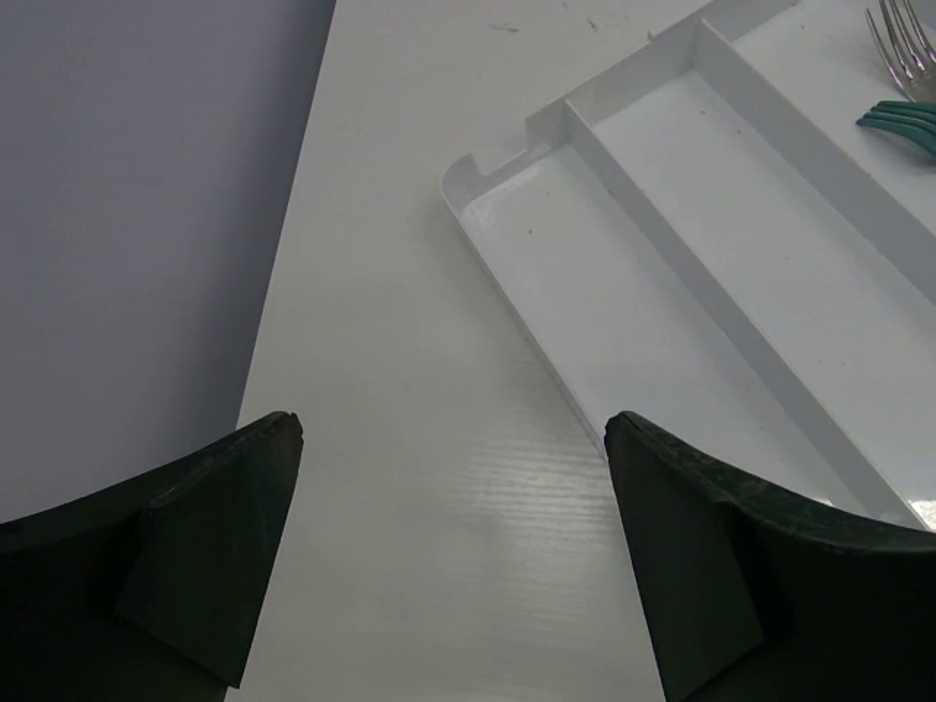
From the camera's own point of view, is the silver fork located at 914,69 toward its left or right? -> right
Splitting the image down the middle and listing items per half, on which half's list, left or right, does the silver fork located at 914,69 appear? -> right
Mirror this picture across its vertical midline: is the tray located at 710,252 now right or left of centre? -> left
